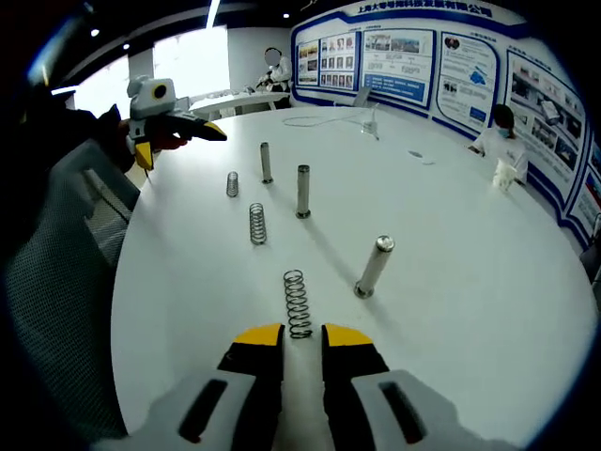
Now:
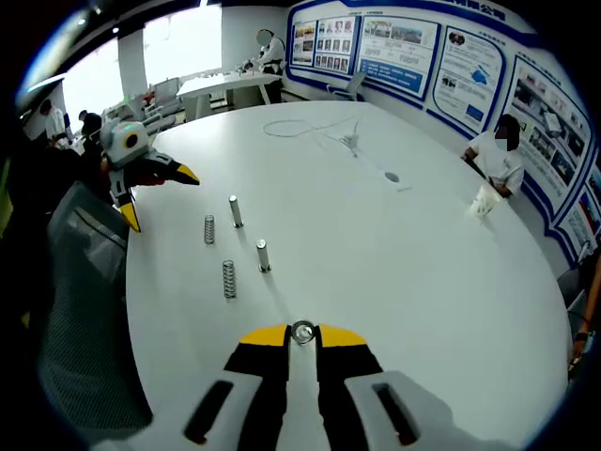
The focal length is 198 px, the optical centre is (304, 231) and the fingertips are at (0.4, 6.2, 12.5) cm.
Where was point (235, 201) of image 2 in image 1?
[266, 146]
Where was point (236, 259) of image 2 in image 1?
[265, 209]
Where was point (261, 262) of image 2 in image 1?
[298, 209]
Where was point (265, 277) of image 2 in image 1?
[303, 223]
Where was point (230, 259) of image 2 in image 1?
[258, 208]
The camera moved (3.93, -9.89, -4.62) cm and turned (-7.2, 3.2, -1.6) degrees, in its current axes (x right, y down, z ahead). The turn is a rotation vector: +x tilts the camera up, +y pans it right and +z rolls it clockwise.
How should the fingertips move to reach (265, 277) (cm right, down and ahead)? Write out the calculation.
Same point in image 1: (303, 223)
Lens distortion: small
Without the rotation = (303, 223) rotated by (7.2, -3.2, 1.6) degrees = (292, 198)
Parallax in y = 198 − 277 = -79 px
Pixels from centre = 198 − 231 = -33 px
Depth = (focal length × move down − pixels from centre × move ahead) / parallax = (198 × (-9.89) − (-33) × (-4.62)) / (-79) = (-1958.22 − 152.46) / (-79) = -2110.68 / (-79) = 26.7 cm
Right of the camera ≈ -5.4 cm
Down from the camera ≈ 6.4 cm
Offset = (right, down, depth) − fingertips = (-5.4, 6.4, 26.7) − (0.4, 6.2, 12.5) = (-5.8, 0.2, 14.2) cm
If I closed now, would that point be between the fingertips? no
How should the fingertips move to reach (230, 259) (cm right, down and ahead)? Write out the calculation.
Same point in image 1: (258, 208)
Lens distortion: small
Without the rotation = (258, 208) rotated by (7.2, -3.2, 1.6) degrees = (246, 180)
Parallax in y = 180 − 259 = -79 px
Pixels from centre = 180 − 231 = -51 px
Depth = (focal length × move down − pixels from centre × move ahead) / parallax = (198 × (-9.89) − (-51) × (-4.62)) / (-79) = (-1958.22 − 235.62) / (-79) = -2193.84 / (-79) = 27.8 cm
Right of the camera ≈ -10.9 cm
Down from the camera ≈ 4.1 cm
Offset = (right, down, depth) − fingertips = (-10.9, 4.1, 27.8) − (0.4, 6.2, 12.5) = (-11.3, -2.1, 15.3) cm
If I closed now, would that point be between the fingertips? no
